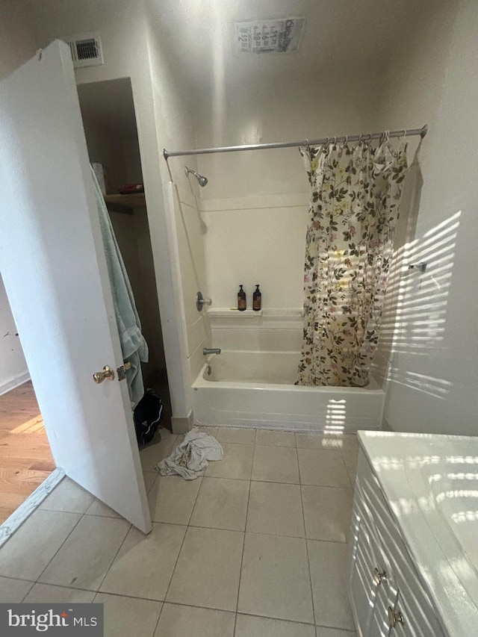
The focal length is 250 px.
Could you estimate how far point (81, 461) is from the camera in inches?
52.8

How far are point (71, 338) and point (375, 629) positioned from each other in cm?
136

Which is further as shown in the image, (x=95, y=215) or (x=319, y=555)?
(x=319, y=555)

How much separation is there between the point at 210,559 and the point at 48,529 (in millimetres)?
840

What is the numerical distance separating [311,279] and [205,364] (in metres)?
1.11

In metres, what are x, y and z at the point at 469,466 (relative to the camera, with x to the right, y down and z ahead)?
(0.64, 0.41, 0.69)

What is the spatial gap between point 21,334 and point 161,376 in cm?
145

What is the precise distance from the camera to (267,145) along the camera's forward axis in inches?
57.3

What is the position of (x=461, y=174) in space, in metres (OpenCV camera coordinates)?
(0.97, -0.63, 1.10)

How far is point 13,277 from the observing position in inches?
43.2

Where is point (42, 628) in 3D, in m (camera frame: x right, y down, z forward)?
(-0.72, 1.14, 0.92)

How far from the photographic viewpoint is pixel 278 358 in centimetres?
234

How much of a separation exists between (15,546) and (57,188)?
63.4 inches

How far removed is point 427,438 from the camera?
30.2 inches

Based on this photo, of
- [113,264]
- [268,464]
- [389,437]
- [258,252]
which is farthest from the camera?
[258,252]

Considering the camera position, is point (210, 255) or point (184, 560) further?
point (210, 255)

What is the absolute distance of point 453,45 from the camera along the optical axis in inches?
44.3

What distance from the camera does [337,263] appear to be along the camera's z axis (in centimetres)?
163

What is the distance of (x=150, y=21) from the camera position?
4.17ft

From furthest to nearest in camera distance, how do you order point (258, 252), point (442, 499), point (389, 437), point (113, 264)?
point (258, 252), point (113, 264), point (389, 437), point (442, 499)

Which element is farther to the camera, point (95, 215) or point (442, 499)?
point (95, 215)

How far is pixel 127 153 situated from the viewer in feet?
6.91

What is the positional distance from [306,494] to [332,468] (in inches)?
10.1
